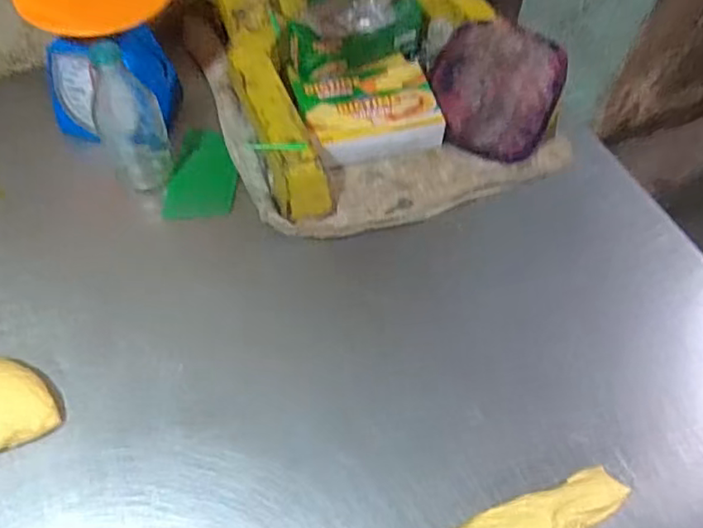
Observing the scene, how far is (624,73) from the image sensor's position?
145.6 cm

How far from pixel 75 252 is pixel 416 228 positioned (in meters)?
0.37

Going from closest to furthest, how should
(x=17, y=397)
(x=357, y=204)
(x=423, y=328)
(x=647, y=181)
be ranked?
(x=17, y=397) → (x=423, y=328) → (x=357, y=204) → (x=647, y=181)

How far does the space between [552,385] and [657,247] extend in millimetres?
213

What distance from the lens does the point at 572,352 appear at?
0.62 m

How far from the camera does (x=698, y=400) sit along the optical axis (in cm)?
60.1

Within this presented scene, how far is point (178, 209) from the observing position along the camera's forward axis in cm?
69.2

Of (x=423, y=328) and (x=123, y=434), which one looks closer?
(x=123, y=434)

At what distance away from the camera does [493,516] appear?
1.679 feet

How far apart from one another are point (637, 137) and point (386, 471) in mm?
1667

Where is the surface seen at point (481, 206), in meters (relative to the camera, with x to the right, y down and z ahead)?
(0.146, -0.064, 0.696)

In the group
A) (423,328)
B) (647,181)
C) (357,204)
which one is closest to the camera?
(423,328)

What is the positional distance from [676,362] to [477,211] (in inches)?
9.91

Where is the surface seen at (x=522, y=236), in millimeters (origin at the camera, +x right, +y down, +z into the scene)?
(188, -31, 684)

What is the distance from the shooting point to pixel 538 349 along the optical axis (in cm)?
61.6

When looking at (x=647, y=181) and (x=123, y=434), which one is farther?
(x=647, y=181)

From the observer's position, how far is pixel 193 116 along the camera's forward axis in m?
0.75

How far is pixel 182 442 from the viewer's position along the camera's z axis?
552 millimetres

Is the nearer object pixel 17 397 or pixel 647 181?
pixel 17 397

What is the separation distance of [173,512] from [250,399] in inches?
4.44

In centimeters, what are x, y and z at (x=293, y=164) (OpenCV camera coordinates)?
(-5.9, -10.0, 62.4)

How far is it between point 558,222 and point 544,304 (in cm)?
10.8

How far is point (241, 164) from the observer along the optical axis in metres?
0.69
